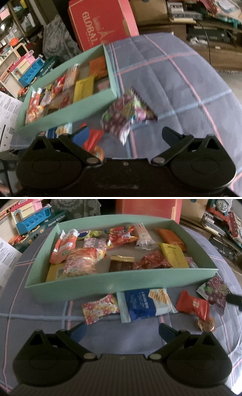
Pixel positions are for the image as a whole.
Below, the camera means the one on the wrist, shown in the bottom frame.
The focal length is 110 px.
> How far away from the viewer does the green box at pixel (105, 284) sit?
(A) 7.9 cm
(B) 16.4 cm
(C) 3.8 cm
(B)
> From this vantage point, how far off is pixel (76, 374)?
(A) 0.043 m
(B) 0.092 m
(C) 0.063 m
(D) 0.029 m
(A)
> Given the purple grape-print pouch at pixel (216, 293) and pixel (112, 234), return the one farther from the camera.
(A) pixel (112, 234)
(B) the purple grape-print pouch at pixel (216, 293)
(A)
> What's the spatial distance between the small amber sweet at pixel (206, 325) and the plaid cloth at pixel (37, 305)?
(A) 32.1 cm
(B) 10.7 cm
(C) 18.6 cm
(A)
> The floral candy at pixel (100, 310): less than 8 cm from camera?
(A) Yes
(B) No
(B)
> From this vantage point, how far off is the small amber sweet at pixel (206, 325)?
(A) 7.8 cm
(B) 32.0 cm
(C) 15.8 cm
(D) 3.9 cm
(C)
